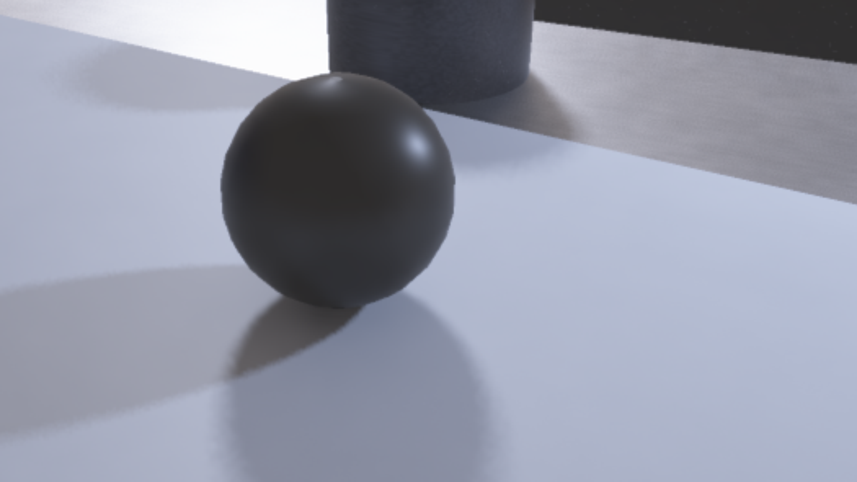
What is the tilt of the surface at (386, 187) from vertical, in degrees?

27

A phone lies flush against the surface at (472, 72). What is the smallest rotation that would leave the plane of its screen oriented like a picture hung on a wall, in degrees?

1

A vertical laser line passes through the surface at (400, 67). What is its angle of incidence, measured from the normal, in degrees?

89

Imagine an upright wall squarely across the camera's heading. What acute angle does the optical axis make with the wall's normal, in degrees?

28

